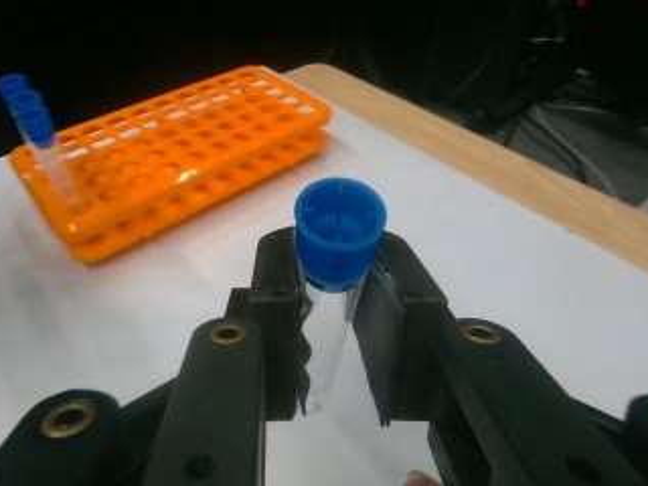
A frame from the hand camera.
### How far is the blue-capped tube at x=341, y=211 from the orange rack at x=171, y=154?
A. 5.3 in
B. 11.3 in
B.

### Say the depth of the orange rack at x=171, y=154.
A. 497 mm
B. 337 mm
B.

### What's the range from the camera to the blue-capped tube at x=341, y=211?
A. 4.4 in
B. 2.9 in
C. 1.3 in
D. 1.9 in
B.

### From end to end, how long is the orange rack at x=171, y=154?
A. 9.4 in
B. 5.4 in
A.

